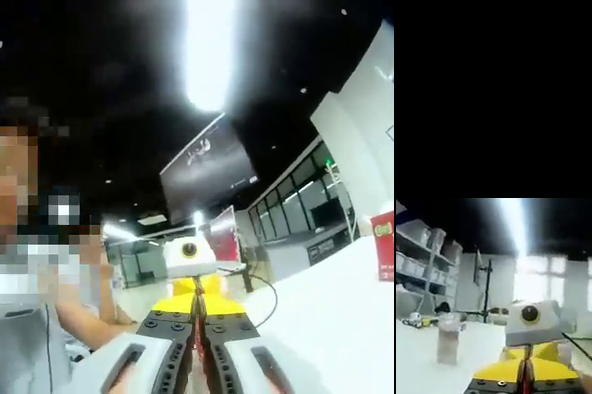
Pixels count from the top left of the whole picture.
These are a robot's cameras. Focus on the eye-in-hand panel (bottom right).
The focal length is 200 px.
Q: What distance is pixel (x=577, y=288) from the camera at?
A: 4.43 m
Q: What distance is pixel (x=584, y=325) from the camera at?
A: 4.27 m
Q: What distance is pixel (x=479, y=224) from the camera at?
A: 3.77 m
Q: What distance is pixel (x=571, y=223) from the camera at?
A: 3.11 m
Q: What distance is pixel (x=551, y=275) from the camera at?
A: 4.64 m
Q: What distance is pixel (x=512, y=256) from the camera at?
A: 4.98 m
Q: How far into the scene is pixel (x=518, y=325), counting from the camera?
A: 0.27 m
